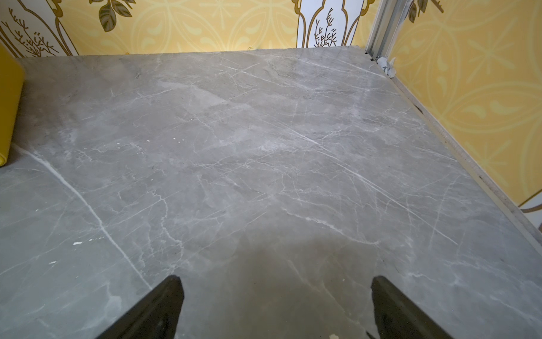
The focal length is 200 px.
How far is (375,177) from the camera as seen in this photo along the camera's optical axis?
209 mm

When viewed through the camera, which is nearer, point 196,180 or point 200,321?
point 200,321

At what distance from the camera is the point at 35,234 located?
0.17 metres

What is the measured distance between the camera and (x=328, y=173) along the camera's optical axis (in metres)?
0.21

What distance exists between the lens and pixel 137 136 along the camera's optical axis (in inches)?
9.50

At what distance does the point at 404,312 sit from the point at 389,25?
1.627 ft

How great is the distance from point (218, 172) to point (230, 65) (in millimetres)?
229

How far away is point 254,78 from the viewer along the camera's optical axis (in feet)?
1.08

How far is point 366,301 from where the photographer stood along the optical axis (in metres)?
0.14

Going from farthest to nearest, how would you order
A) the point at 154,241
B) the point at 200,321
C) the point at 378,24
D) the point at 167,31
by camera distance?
the point at 378,24 > the point at 167,31 > the point at 154,241 > the point at 200,321

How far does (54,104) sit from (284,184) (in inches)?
13.02

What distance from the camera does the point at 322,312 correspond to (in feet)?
0.45

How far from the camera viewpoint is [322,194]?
0.20 metres

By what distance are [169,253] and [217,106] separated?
0.622 ft

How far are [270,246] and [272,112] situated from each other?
0.564ft

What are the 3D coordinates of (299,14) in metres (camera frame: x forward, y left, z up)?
(0.398, -0.056, 0.285)

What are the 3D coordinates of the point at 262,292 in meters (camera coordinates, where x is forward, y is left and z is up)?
(0.144, 0.006, -0.083)

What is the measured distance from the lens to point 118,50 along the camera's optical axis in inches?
15.46

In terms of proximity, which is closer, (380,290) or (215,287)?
(380,290)

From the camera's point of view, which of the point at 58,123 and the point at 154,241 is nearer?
the point at 154,241

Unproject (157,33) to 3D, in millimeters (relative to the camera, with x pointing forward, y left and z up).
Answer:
(385, 216, 241)

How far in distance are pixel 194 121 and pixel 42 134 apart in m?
0.17

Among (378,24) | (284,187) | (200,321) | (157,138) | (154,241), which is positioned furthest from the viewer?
(378,24)
